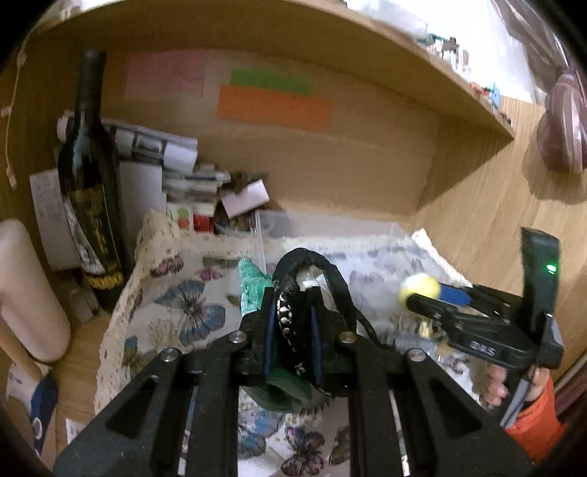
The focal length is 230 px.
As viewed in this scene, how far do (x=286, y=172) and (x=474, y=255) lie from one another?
448 millimetres

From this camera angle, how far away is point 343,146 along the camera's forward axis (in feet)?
1.370

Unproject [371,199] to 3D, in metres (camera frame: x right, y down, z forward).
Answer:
(0.184, -0.090, 0.505)

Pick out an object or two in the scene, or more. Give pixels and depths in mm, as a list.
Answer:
- black-trimmed cloth [289,315]: 99 mm

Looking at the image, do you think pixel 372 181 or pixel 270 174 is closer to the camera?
pixel 270 174

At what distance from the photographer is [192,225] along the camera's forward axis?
289mm

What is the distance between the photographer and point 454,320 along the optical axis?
14.1 centimetres

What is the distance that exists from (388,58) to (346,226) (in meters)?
0.272

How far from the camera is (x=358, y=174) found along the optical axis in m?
0.460

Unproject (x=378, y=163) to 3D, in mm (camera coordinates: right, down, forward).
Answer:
(189, -164, 457)

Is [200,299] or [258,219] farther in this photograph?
[258,219]

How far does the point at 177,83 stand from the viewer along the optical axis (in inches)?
10.56

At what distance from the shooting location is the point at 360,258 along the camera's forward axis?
0.407 m

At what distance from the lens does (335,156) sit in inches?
16.75

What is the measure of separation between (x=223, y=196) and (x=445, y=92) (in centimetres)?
38.8

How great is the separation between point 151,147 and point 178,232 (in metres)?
0.119

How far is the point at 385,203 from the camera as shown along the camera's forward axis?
52.3 centimetres
